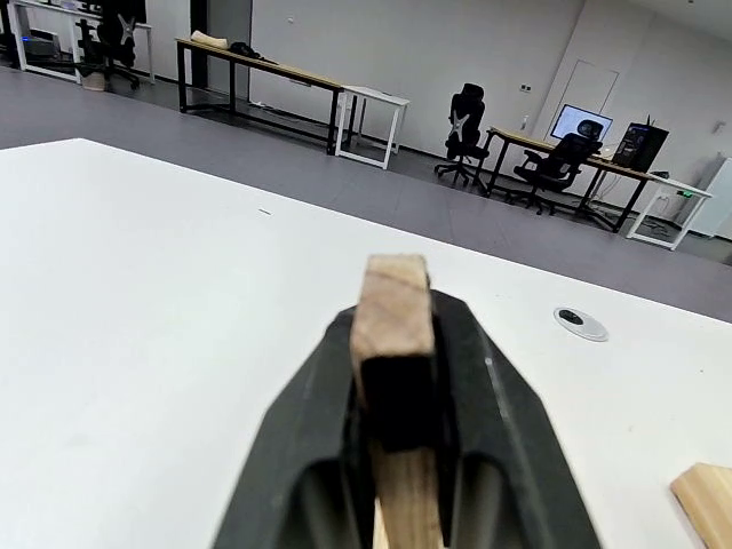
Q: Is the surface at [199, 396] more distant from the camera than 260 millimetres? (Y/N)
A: N
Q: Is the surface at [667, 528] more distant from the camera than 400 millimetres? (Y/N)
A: N
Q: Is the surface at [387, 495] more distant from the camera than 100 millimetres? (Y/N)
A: N
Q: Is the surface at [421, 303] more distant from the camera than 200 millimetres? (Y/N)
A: N
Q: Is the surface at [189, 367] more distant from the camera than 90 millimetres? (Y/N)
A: Y
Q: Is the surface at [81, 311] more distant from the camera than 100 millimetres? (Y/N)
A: Y
